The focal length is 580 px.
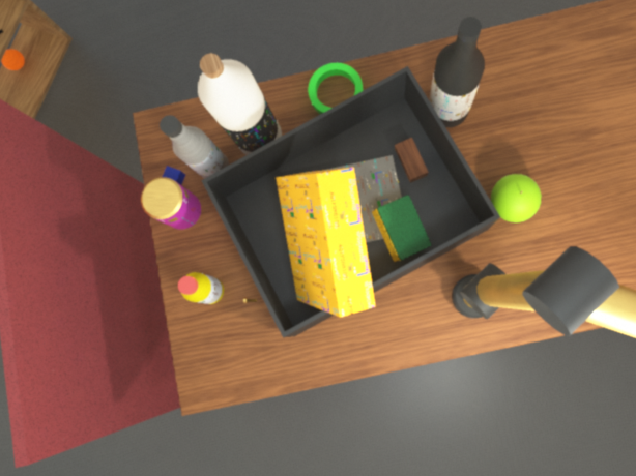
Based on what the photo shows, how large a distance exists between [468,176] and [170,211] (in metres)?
0.506

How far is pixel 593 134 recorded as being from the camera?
3.448 feet

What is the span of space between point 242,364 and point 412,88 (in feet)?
1.888

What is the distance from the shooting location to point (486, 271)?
86.1 cm

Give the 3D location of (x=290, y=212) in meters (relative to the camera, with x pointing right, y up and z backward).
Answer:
(-0.046, 0.042, -0.979)

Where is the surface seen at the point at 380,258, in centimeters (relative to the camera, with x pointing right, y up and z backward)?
(11.4, -3.7, -106.0)

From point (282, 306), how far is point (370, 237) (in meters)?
0.203

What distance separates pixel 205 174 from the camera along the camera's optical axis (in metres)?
1.073

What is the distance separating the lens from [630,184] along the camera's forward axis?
102.9 cm

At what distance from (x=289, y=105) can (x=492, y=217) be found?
17.67 inches

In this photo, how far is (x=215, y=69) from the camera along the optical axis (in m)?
0.819

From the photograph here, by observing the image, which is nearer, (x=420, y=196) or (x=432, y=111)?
(x=432, y=111)

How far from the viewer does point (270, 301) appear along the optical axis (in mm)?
970

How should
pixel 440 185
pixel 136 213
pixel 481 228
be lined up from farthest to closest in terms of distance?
1. pixel 136 213
2. pixel 440 185
3. pixel 481 228

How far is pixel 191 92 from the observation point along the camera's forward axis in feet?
6.860

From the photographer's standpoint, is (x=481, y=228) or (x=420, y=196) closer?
(x=481, y=228)

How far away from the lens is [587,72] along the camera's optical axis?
3.508 feet
